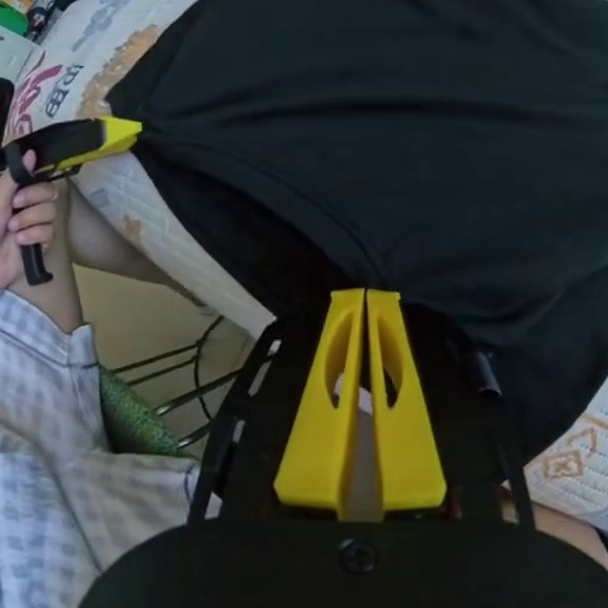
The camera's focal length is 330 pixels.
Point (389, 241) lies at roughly 0.19 m from the camera.
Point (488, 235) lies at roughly 0.17 m from the camera.
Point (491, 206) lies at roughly 0.16 m from the camera.
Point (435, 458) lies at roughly 0.06 m from the camera.
